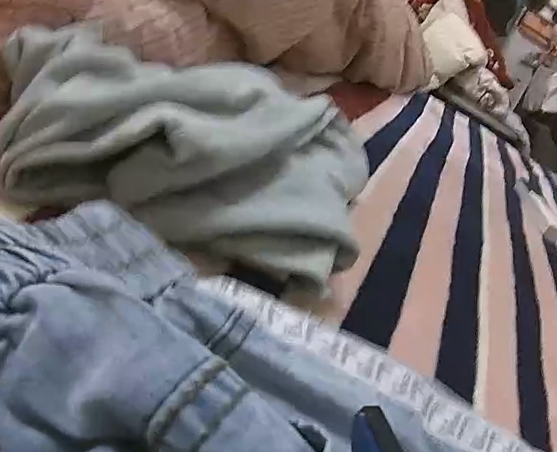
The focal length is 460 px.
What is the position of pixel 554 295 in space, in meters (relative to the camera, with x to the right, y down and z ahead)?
(0.307, 0.065, 0.439)

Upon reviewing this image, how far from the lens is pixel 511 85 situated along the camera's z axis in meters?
1.610

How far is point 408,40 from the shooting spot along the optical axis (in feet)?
2.462

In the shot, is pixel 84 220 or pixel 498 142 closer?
pixel 84 220

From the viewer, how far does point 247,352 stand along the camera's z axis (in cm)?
15.3

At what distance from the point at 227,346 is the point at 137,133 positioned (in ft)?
0.375

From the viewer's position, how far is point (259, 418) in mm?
81

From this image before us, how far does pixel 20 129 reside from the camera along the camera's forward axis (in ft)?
0.717

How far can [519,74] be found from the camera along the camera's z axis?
234.3 cm

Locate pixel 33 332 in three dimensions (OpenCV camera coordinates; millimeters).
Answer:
(-49, 20, 80)

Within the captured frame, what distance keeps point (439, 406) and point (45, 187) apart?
230 mm

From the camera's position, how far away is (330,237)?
25.4cm

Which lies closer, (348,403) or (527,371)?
(348,403)

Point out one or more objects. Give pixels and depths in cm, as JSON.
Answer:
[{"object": "grey-green garment", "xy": [176, 153], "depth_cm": 21.6}]

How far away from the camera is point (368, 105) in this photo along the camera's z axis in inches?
27.69

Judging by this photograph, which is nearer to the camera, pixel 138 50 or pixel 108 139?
pixel 108 139

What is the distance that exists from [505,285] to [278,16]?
0.392 metres
